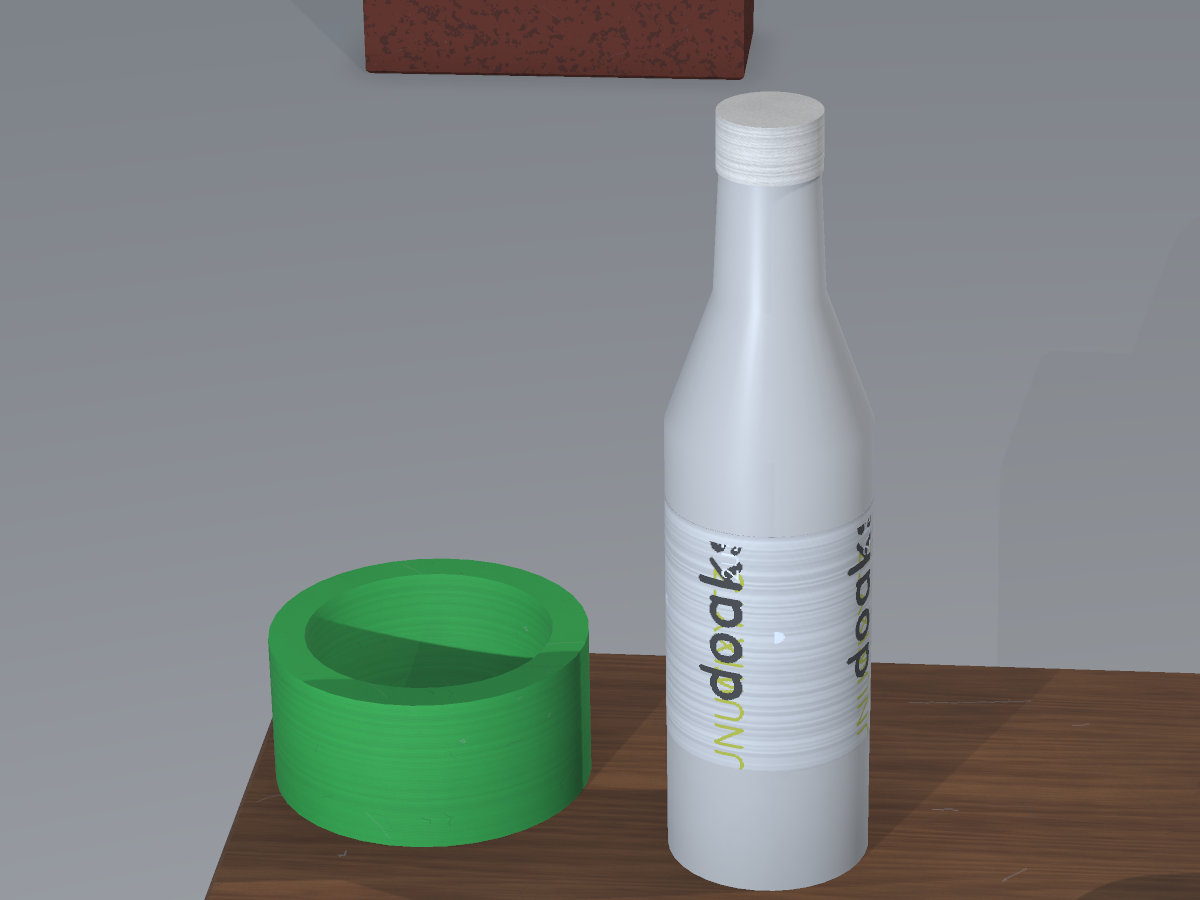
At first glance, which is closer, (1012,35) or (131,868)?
(131,868)

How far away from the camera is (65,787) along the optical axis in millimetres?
2582

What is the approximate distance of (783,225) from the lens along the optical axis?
3.445 ft

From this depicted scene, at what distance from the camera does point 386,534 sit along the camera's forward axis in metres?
2.93

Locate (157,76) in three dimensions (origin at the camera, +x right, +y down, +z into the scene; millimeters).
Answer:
(-453, -382, 3918)

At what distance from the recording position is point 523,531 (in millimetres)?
2932

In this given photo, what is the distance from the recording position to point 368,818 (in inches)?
45.11

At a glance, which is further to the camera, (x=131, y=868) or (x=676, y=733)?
(x=131, y=868)

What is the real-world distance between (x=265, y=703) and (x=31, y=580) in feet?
0.91

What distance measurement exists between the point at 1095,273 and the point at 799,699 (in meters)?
2.34

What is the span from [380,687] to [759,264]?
183 millimetres

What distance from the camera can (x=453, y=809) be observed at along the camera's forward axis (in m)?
1.14

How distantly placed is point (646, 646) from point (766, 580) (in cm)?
168.1

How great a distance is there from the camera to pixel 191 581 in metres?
2.86

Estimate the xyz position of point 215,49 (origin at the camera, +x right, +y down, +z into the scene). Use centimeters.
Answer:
(-40.1, -41.8, 399.4)

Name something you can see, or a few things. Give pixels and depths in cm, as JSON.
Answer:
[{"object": "bottle", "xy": [768, 533], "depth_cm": 107.2}]

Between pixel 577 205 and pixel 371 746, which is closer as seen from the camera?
pixel 371 746

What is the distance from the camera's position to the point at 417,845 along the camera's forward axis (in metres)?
1.15
